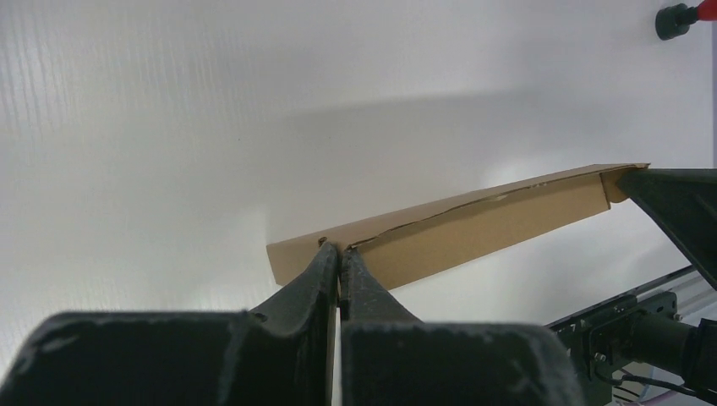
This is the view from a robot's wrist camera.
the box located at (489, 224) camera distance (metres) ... 0.192
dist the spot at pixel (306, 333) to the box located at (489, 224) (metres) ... 0.155
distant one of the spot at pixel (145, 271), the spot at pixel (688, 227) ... spot at pixel (145, 271)
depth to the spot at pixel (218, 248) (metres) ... 0.259
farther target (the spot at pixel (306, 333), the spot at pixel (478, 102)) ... spot at pixel (478, 102)
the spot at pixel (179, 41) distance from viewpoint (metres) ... 0.242
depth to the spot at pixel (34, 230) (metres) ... 0.214
